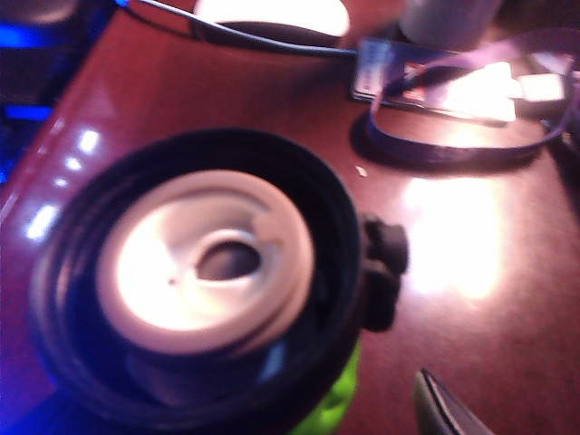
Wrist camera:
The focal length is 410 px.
Tell me the distance from the camera to the surface at (451,130).
263 mm
Tell me the distance from the camera to the surface at (252,74).
281 mm
Tell me the distance from the camera to the surface at (184,109).
256 mm
Tell me the distance from the camera to the surface at (498,24).
321 mm
Tell me the distance from the camera to the surface at (380,395).
168 mm
Tell me the distance from the camera to the surface at (338,191).
81 mm
How far would I have to move to get from the surface at (498,24) to the surface at (252,74) in a straight line?
198 mm
